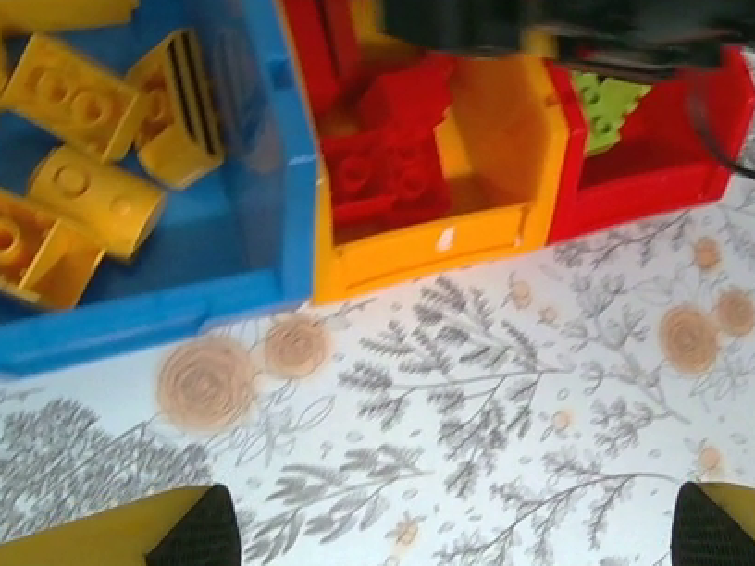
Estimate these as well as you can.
Along the camera's axes, how far is it from the yellow brick at (74, 87) to the orange bin at (435, 246) in each of left/right, up/down and forward/back? Roughly is fine.
Answer: right: 150 mm, then down: 66 mm, then forward: 27 mm
The red bricks at (380, 152) are the destination. Which way should the blue bin at (67, 309) be pushed: left or right?
Answer: right
Please say whether the yellow brick at (74, 87) is too wide for gripper fingers that open to 20 mm. Yes or no?
Answer: yes
